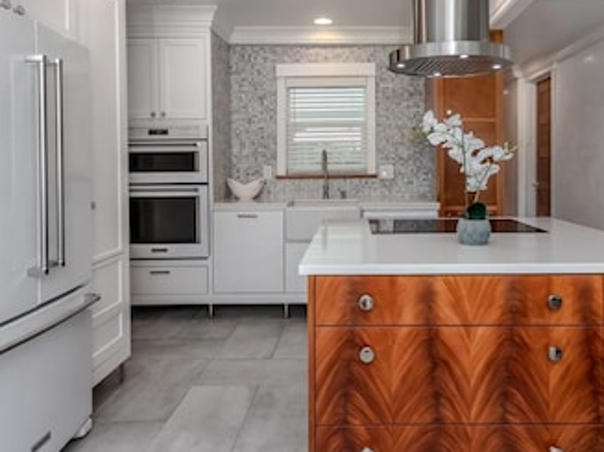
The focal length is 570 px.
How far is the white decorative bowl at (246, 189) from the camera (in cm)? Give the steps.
Edge pixels: (226, 185), (265, 184)
True span ~ 32.6 cm
Apparent span = sqrt((265 - 226)**2 + (185 - 184)**2) = 39 px
Depth = focal length * true span / apparent span = 570 * 32.6 / 39 = 476.5 cm
